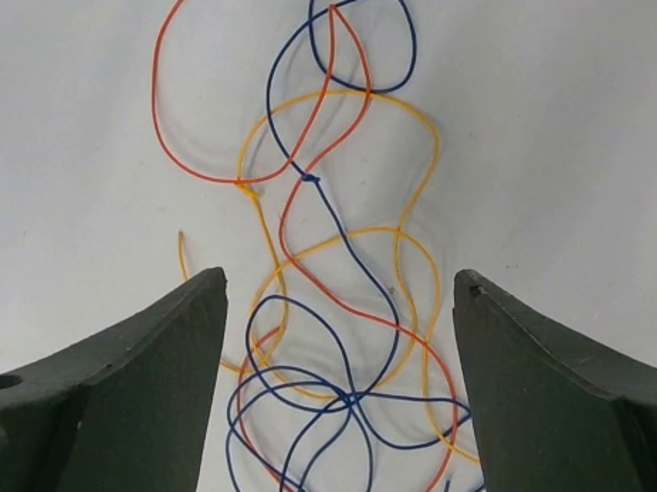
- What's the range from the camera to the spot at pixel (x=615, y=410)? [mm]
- Around 61 millimeters
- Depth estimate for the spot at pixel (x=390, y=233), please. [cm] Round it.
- Around 28 centimeters
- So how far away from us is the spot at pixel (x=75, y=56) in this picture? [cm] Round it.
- Around 32 centimeters
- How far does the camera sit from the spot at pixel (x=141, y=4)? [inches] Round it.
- Around 12 inches
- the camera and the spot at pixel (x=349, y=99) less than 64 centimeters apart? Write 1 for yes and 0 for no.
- 1
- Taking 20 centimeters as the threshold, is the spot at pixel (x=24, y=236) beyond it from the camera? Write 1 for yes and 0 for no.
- 1
